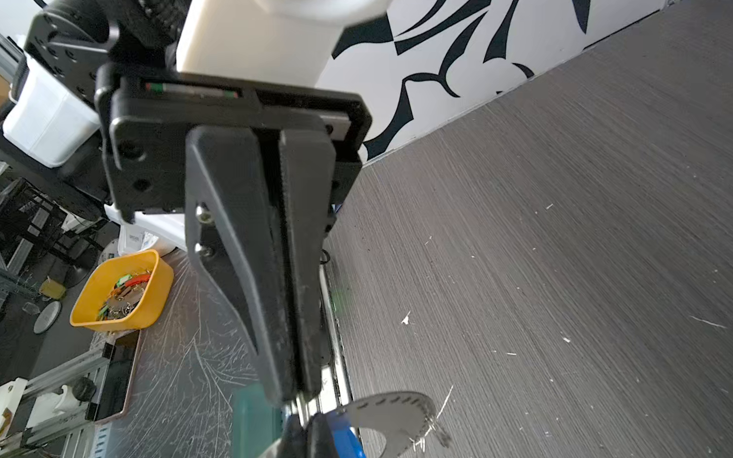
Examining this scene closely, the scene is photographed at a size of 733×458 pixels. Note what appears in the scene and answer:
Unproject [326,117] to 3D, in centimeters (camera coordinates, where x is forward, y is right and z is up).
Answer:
(13.3, -1.8, 4.2)

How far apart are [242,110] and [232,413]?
0.497 m

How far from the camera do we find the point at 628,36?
0.648 m

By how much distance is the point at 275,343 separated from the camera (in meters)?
0.089

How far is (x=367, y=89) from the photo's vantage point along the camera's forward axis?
659 millimetres

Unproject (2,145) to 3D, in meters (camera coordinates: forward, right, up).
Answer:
(0.261, -0.348, 0.077)

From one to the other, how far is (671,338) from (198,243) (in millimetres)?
463

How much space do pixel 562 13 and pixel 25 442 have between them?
1.267 m

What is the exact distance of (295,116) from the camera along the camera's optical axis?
11.5 centimetres

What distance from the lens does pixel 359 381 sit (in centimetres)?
44.8

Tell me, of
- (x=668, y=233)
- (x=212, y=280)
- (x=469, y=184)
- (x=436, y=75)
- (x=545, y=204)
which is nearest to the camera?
(x=212, y=280)

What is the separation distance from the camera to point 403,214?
0.586 m

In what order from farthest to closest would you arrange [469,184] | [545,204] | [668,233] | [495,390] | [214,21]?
[469,184], [545,204], [668,233], [495,390], [214,21]

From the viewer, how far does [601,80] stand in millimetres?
613

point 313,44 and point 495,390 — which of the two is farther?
point 495,390

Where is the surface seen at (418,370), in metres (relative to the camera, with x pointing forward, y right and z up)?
(0.436, 0.061, -0.170)

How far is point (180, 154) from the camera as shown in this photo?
0.334ft

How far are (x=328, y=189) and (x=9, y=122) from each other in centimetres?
32.6

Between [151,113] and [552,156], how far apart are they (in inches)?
22.79

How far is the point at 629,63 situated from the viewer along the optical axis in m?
0.614

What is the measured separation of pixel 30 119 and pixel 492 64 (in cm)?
72.6

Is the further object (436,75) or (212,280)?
(436,75)
